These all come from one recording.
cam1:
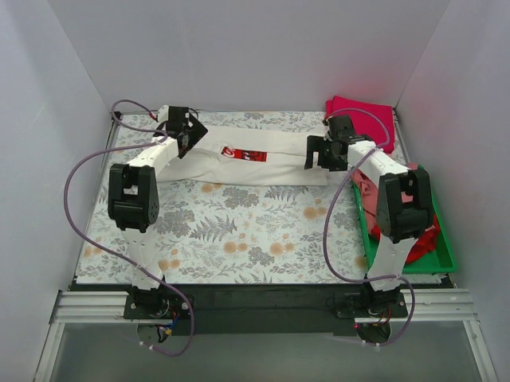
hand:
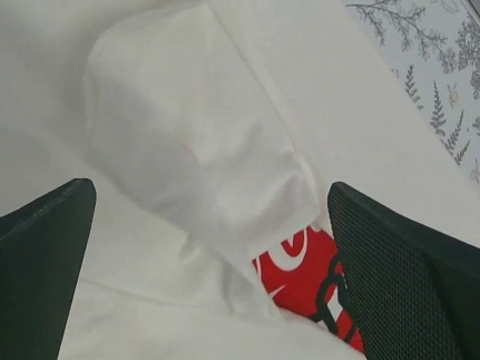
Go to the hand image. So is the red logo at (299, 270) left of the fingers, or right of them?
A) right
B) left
A

